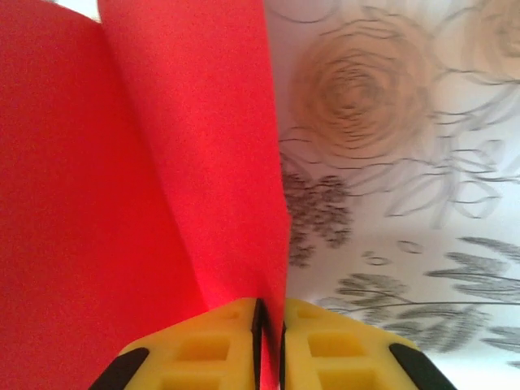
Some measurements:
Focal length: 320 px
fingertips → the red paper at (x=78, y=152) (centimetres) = 8.4
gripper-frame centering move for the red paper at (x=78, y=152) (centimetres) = 6.6 to the left and 3.8 up
